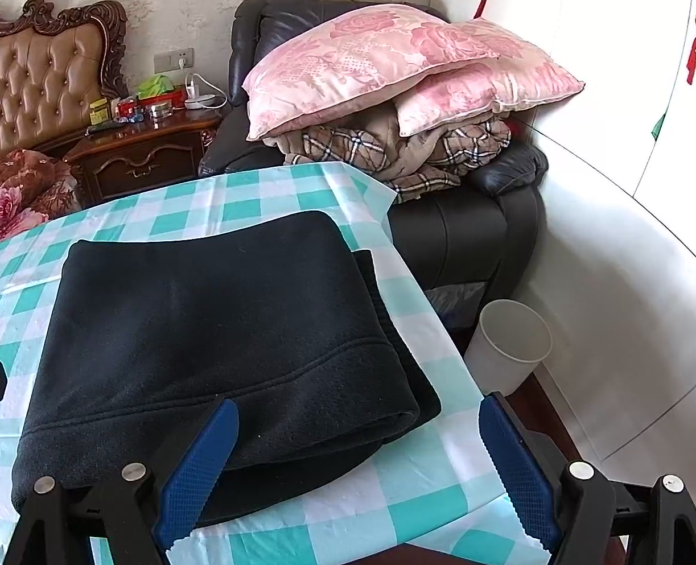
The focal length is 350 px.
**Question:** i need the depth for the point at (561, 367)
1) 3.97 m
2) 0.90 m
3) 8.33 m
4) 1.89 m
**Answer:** 2

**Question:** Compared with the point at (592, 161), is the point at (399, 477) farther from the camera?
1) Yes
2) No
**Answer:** 2

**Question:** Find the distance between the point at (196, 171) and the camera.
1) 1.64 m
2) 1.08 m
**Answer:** 2

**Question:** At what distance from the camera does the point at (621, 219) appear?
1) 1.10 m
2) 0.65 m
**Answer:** 2

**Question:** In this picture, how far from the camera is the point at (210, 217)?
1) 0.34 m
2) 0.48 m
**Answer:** 2

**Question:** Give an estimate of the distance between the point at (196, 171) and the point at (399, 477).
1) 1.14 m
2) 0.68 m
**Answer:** 1

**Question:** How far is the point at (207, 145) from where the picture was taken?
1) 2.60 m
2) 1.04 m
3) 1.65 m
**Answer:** 2

